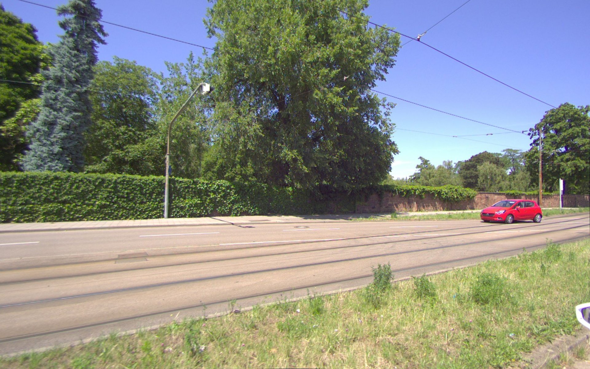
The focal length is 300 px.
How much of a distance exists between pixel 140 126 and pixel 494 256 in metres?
29.1

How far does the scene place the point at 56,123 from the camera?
16.4m

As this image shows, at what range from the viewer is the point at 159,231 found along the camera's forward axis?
12.0 meters

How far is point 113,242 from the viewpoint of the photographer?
374 inches

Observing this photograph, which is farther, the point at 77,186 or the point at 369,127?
the point at 369,127

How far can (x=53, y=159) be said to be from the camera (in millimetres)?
16460

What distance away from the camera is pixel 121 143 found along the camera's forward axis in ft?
81.7

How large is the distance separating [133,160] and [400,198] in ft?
77.8

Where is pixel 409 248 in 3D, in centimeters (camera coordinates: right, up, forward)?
(320, -169, 863)

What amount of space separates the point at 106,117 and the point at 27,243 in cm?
1646

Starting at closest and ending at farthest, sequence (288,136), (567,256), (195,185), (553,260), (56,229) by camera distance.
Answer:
(553,260) < (567,256) < (56,229) < (195,185) < (288,136)

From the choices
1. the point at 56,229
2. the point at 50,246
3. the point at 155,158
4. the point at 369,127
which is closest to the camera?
the point at 50,246

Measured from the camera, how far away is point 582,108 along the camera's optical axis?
47204 millimetres

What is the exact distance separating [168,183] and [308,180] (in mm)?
8786

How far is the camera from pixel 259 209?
21.1 meters

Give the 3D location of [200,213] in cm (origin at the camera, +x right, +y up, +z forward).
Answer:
(-615, -163, 1929)

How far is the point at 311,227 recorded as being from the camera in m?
13.7

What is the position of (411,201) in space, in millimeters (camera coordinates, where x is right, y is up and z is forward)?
(11199, -1377, 29746)

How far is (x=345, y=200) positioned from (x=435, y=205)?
1241cm

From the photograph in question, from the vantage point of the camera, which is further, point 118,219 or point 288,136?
point 288,136

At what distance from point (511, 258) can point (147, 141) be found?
23.0 meters

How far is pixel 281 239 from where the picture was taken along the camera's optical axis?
1040 centimetres

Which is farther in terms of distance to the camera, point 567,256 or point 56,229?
point 56,229
